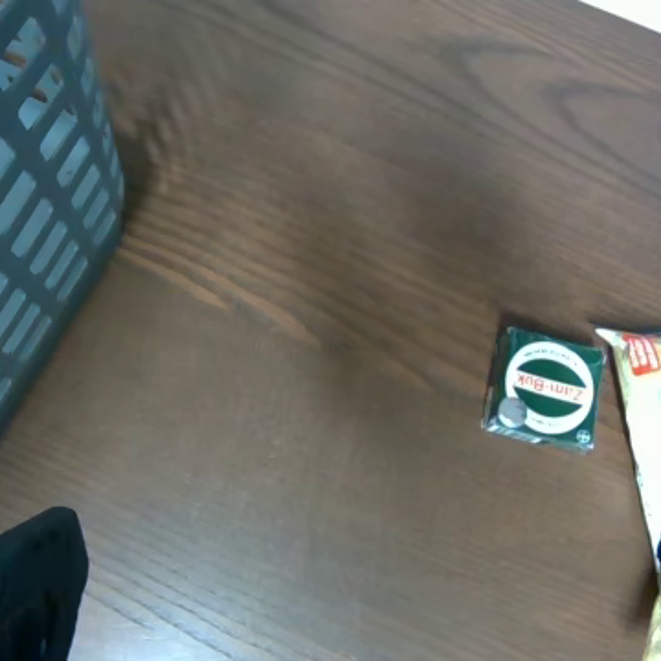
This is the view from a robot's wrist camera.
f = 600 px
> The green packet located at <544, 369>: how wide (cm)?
about 6.4 centimetres
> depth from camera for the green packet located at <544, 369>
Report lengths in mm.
about 359 millimetres
